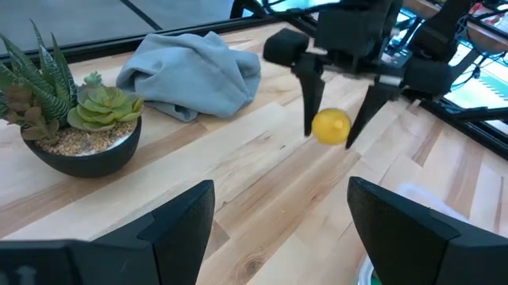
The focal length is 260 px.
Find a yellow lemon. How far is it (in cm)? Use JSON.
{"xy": [330, 122], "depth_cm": 27.9}
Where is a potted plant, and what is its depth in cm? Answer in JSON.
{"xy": [78, 121], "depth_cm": 23.7}
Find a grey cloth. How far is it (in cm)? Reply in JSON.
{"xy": [194, 77], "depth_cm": 36.5}
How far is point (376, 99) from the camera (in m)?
0.26
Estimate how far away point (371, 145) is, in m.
0.46
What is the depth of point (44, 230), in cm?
23.5
